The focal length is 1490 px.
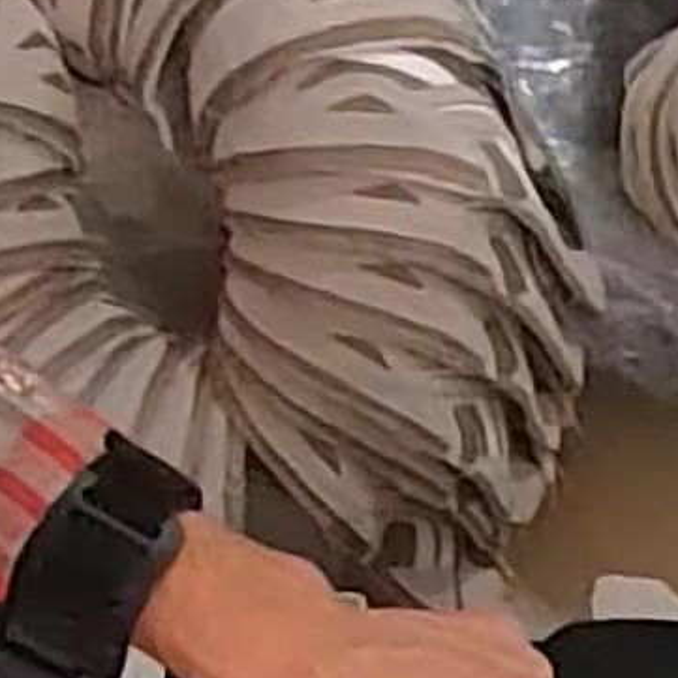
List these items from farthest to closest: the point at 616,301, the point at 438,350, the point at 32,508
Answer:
the point at 616,301, the point at 438,350, the point at 32,508

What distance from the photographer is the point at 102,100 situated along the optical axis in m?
1.084

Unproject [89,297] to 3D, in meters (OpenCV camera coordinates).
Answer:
(-0.126, -0.020, 0.777)

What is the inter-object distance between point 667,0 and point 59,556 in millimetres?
615

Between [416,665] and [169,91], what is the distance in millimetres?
424

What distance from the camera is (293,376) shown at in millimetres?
741

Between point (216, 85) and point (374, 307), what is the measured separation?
13.0 cm

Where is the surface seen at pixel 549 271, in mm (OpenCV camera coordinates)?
(109, -35, 768)

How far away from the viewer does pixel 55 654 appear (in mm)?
411

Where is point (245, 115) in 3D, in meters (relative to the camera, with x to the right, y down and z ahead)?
(-0.044, -0.105, 0.723)

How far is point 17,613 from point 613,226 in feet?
1.812

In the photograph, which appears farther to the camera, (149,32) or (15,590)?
(149,32)

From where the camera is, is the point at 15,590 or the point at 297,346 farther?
the point at 297,346

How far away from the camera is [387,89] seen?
0.694 meters

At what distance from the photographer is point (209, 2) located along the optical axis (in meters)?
0.725

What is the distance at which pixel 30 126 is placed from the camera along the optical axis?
730mm

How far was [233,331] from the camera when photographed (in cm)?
75.8

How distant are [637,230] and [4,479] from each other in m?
0.555

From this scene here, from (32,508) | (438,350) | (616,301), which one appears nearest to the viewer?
(32,508)

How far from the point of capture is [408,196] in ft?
2.284

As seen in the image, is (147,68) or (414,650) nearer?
(414,650)

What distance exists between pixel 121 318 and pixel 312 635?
408 millimetres

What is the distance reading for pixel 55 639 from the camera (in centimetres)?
40.9
